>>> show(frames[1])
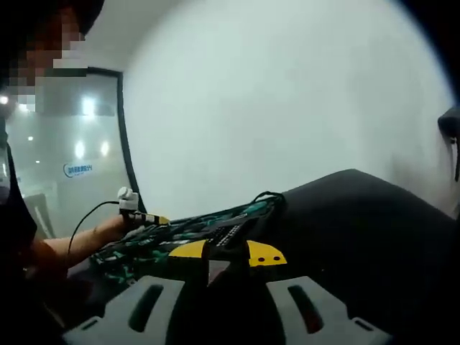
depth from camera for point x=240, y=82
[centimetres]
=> The camera is 55.4cm from point x=240, y=82.
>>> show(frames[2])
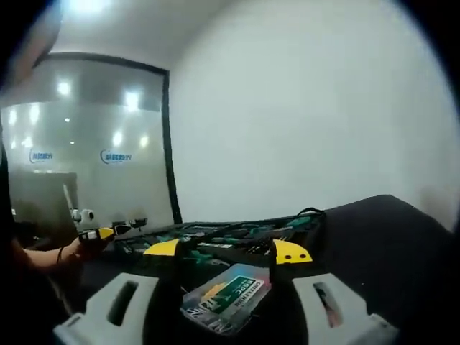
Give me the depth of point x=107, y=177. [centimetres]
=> Maybe 77.3cm.
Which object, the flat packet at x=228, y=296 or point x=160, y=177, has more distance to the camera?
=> Point x=160, y=177.
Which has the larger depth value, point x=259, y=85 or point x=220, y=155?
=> I'd go with point x=220, y=155.
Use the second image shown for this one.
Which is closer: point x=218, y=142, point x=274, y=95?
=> Point x=274, y=95, I think.
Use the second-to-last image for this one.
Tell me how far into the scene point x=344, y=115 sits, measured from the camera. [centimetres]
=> Roughly 39.8cm.
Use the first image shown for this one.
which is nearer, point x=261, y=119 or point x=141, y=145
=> I'd say point x=261, y=119.
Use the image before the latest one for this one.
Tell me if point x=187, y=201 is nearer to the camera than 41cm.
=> No.
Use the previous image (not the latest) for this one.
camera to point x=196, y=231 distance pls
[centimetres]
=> I'd say 33.1cm.
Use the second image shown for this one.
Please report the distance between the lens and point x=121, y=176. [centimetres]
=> 86.3cm, roughly.
